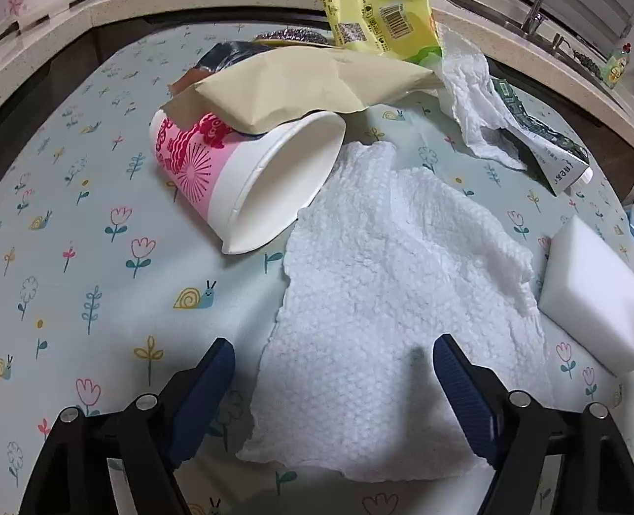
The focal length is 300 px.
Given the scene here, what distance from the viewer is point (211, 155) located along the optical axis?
116 millimetres

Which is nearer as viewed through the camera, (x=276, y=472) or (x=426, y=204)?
(x=276, y=472)

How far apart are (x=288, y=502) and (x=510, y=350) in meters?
0.127

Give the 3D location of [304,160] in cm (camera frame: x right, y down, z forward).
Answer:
(-0.6, -5.0, 15.0)

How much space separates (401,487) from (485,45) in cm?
48.1

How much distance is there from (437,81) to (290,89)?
0.080 metres

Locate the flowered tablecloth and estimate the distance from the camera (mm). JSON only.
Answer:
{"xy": [85, 281], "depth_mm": 124}

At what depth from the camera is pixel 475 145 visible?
8.15 inches

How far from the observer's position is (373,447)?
0.340ft

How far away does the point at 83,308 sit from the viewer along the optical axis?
11.7 cm

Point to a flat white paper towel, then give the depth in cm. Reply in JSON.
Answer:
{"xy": [380, 306], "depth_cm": 13.6}

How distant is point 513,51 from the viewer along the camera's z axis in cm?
29.0

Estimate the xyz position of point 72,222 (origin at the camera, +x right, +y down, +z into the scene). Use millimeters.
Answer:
(-150, -21, 140)

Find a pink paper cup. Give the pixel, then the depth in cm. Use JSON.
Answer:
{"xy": [242, 173], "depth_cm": 10.9}

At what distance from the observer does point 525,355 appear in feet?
0.414

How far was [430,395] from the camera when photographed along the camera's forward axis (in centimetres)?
11.6

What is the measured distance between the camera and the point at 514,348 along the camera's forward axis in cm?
12.8

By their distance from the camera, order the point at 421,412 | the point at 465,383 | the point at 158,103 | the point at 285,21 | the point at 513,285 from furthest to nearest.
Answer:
1. the point at 285,21
2. the point at 158,103
3. the point at 513,285
4. the point at 421,412
5. the point at 465,383

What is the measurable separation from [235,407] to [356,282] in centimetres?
7.7

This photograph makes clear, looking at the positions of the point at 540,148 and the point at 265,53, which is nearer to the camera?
the point at 265,53

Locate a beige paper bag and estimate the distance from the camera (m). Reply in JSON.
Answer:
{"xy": [292, 84], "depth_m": 0.116}
